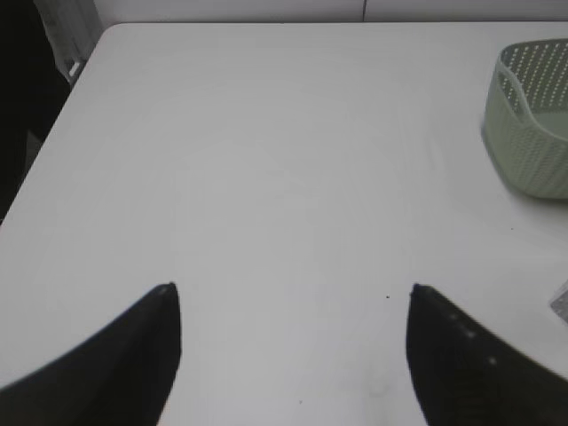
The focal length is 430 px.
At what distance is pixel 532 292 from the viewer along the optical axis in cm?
38.2

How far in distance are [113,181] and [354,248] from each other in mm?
261

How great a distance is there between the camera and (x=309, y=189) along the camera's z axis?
1.492 feet

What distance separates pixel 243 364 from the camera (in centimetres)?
34.5

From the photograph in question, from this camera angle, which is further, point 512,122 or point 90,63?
point 90,63

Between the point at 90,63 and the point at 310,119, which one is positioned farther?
the point at 90,63

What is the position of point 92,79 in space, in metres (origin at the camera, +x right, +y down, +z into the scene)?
(-0.252, -0.157, 0.570)

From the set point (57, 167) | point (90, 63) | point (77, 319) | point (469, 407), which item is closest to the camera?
point (469, 407)

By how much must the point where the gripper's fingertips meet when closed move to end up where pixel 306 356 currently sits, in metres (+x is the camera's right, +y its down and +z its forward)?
(0.014, 0.092, 0.228)

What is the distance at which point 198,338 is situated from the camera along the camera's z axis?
0.358 m

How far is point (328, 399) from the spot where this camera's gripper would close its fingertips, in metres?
0.241

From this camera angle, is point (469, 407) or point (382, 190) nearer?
point (469, 407)

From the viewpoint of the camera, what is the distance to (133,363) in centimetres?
8.9

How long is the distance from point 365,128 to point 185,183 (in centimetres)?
21.6

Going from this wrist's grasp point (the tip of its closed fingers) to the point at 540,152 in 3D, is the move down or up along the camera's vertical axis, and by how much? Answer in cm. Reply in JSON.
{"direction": "up", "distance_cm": 7.5}

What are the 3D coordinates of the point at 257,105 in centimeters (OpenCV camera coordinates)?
(-3.6, -11.8, 53.9)

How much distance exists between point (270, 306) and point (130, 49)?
435 millimetres

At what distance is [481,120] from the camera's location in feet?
1.701

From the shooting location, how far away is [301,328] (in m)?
0.362

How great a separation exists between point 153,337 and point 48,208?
40.2 centimetres

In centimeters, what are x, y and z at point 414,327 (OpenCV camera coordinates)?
(3.3, 3.3, 11.3)

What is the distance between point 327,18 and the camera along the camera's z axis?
0.660m

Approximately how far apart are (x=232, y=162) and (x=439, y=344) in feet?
1.312

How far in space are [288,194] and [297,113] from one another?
0.420 feet

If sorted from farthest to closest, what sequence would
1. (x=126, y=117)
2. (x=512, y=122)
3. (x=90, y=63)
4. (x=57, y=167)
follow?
(x=90, y=63) → (x=126, y=117) → (x=57, y=167) → (x=512, y=122)

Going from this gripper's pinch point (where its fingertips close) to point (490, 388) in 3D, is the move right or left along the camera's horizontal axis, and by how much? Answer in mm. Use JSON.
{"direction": "right", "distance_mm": 32}

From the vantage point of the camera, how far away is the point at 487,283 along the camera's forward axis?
387 mm
